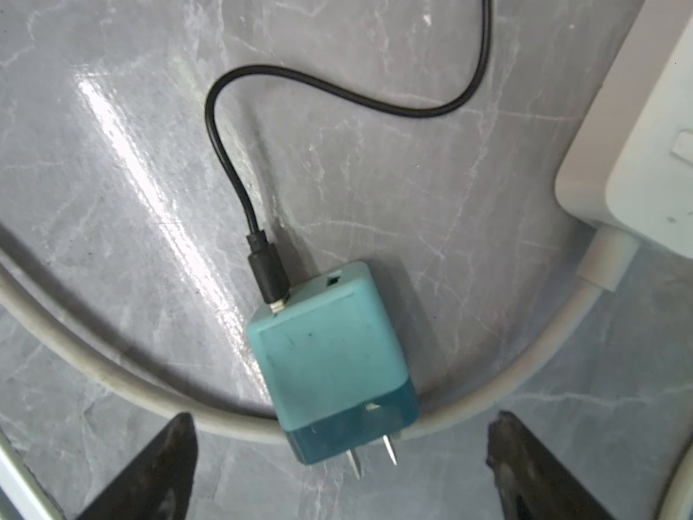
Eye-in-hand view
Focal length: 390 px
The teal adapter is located 0.023 m from the end effector's fingertips.
